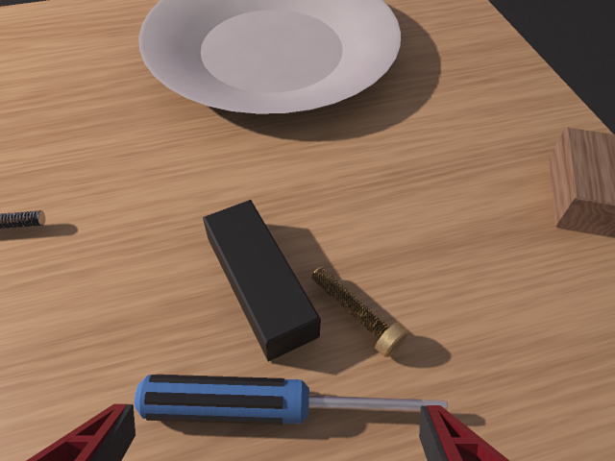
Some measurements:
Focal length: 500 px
Prompt: Straight-line distance, the block located at (261, 279) to the screwdriver located at (248, 400)?
Response: Around 5.2 cm

Prompt: Can you tell how far the block located at (261, 279) is from the camera?
Response: Around 22.2 cm

Prompt: Work out how far the bolt located at (361, 313) is from the camera's viewpoint.
Response: Around 22.3 cm

Prompt: Along the viewing direction, how far away is the screwdriver located at (248, 400)?
Response: Around 19.2 cm

Prompt: distance from camera to the plate located at (269, 51)?
Response: Around 35.1 cm

Prompt: So how far is the plate located at (269, 51) from the bolt located at (361, 313)?
Response: Around 21.2 cm

Prompt: Work out how far the surface at (421, 81) is from the camera's viewpoint.
Response: Around 33.9 cm

Prompt: Give me the direct distance from the surface at (421, 81) to the surface at (591, 430).
Response: Around 23.0 cm

